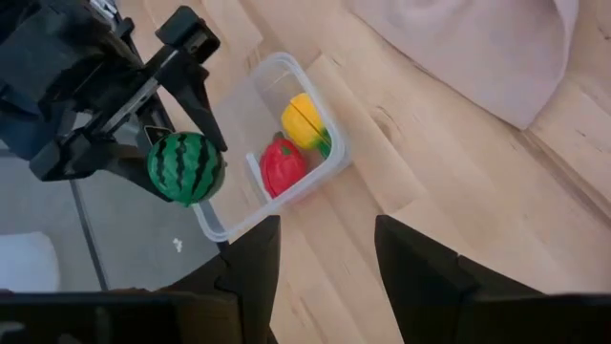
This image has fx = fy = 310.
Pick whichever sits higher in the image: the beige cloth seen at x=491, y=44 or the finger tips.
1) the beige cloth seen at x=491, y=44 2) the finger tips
1) the beige cloth seen at x=491, y=44
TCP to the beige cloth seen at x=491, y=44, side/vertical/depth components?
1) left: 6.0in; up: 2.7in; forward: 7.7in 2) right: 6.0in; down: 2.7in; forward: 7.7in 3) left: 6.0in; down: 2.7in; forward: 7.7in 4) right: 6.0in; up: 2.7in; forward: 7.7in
4) right: 6.0in; up: 2.7in; forward: 7.7in
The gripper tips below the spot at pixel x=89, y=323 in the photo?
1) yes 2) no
2) no
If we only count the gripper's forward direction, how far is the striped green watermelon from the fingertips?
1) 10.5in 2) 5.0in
2) 5.0in
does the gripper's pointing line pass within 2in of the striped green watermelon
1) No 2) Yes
1) No
